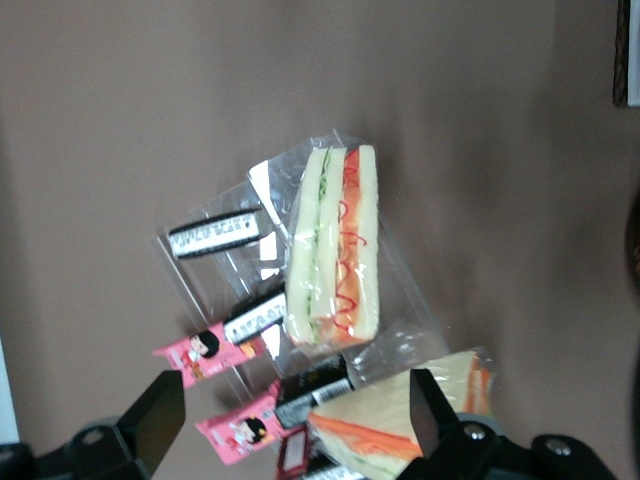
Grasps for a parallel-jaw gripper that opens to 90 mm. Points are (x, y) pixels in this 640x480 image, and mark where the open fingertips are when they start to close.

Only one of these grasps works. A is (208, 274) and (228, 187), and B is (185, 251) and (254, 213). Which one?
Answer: A

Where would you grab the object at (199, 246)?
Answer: [[219, 202], [236, 258]]

